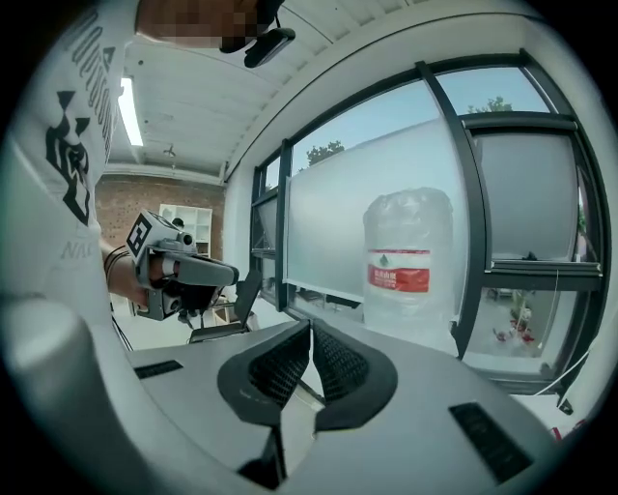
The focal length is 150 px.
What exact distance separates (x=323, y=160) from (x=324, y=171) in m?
0.12

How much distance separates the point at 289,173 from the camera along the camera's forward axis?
5.627 feet

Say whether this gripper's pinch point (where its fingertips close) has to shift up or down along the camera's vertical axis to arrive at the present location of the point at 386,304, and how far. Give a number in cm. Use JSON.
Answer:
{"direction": "down", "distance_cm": 9.0}

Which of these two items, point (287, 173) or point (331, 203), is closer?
point (331, 203)

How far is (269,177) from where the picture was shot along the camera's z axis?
2197 millimetres

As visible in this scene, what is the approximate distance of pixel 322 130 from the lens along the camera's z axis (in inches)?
52.84

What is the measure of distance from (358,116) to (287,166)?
102.1 centimetres

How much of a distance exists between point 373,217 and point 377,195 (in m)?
0.67

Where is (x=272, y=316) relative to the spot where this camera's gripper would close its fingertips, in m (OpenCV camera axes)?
(-0.433, 0.730, 1.452)

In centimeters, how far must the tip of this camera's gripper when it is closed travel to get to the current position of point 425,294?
32.3

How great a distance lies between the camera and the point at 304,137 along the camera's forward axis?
1.55m

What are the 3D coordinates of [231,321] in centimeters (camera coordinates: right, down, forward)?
(-79.5, 72.7, 126.0)

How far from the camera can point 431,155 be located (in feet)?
2.14

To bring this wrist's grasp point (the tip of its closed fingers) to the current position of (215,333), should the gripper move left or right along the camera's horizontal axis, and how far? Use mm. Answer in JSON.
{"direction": "left", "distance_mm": 771}

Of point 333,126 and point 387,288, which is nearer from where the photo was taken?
point 387,288

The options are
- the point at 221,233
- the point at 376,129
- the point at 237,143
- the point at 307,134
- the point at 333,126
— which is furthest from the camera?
the point at 221,233

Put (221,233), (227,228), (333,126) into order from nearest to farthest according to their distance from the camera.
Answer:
(333,126) → (227,228) → (221,233)

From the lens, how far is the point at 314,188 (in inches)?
54.34

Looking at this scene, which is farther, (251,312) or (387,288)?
(251,312)

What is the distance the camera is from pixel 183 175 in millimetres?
2173

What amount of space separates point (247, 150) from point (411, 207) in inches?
98.56

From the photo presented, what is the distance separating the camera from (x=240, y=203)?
7.404 feet

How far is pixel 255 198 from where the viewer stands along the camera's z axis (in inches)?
93.57

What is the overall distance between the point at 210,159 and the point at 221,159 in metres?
0.23

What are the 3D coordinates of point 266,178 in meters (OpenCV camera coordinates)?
(-0.773, -1.203, 2.303)

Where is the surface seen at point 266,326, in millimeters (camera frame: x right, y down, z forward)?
(-448, 790, 1346)

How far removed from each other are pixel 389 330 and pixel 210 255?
3.37 metres
